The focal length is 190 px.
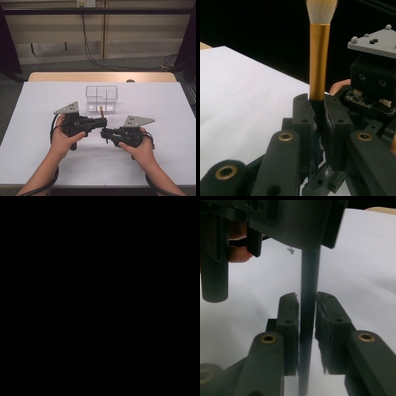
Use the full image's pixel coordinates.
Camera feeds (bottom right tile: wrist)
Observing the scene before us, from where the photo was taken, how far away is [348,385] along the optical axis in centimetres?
7.1

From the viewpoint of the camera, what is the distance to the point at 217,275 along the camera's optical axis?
16.2 cm

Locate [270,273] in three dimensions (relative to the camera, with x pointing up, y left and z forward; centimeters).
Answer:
(4.2, 4.8, 32.7)

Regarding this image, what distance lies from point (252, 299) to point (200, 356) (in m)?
0.10

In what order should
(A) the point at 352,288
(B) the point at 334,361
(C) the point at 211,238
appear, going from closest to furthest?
(B) the point at 334,361, (C) the point at 211,238, (A) the point at 352,288

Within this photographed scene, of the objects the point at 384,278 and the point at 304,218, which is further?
the point at 384,278

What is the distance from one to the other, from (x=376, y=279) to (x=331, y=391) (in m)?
0.16

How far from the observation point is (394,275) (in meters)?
0.26

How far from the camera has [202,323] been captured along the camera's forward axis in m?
0.26

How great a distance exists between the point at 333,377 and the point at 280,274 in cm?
19.8

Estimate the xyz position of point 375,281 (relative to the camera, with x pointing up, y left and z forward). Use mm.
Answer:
(21, -102, 254)

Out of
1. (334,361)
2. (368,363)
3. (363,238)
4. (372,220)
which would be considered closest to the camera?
(368,363)

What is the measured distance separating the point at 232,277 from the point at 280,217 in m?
0.30

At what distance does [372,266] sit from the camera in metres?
0.28

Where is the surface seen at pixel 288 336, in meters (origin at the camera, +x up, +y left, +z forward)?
(-0.014, 0.004, 0.072)

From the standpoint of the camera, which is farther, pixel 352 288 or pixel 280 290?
pixel 280 290

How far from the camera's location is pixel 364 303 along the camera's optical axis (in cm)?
22.7

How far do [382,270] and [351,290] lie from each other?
0.197ft

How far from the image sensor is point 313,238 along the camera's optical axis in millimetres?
71

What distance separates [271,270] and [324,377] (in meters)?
0.22

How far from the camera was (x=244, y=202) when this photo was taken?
0.265 feet

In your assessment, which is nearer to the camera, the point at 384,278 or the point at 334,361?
the point at 334,361

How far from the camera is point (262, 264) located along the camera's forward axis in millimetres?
362
